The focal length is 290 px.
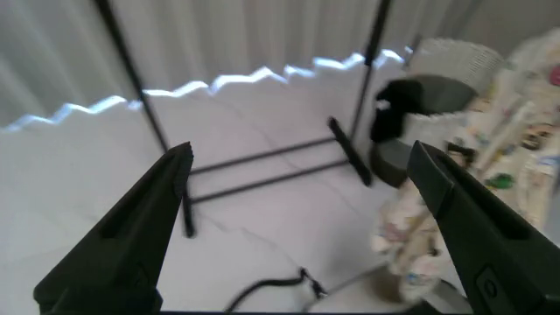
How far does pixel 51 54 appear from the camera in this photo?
1.156m

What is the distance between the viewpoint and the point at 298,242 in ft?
3.256

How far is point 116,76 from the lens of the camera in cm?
129.2

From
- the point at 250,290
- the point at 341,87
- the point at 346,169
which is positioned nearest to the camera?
the point at 250,290

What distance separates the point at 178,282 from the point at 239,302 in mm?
205

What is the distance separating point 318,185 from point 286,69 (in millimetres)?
745

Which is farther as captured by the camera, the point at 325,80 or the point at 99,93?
the point at 325,80

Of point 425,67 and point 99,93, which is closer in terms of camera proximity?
point 425,67

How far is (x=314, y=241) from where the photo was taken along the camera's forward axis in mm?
996

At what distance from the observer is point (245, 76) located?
1.550 meters

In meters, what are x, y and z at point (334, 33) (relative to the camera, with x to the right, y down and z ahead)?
(0.307, -0.685, 1.536)

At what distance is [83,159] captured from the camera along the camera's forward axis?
47.54 inches

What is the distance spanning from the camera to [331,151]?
1.274 meters

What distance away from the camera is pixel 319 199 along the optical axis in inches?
43.78

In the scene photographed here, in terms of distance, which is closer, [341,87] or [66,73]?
[66,73]

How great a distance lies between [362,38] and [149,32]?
1130mm

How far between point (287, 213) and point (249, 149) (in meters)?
0.365

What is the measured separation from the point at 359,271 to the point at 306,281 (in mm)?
178

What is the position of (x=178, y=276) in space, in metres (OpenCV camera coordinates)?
(-0.322, 0.378, 0.905)

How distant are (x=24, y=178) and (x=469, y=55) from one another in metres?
1.809

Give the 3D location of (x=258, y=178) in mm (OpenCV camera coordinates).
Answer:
(-81, 81, 1171)

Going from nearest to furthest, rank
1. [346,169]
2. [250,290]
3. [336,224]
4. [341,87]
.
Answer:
[250,290]
[336,224]
[346,169]
[341,87]

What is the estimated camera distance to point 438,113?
122.0 cm
